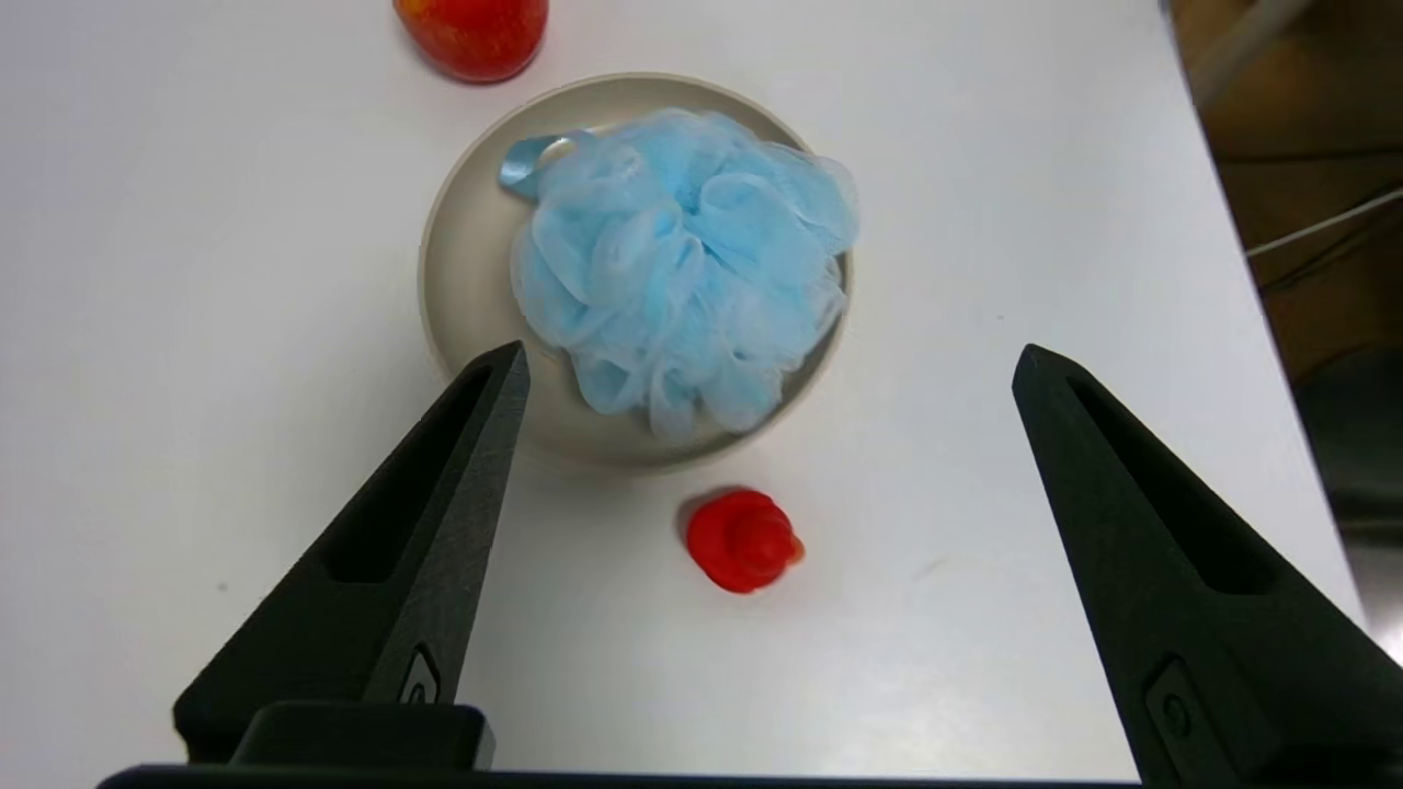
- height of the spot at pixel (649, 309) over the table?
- about 96 mm
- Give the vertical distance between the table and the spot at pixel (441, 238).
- about 20 mm
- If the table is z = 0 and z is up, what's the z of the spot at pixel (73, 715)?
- about 0 mm
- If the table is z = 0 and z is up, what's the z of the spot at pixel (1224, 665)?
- about 280 mm
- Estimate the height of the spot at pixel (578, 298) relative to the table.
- about 91 mm
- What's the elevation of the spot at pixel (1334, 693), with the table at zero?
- about 285 mm
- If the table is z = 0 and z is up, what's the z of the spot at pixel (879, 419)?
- about 0 mm
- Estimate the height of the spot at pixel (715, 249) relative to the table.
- about 95 mm
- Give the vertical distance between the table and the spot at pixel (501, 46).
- about 36 mm
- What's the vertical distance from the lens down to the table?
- about 357 mm
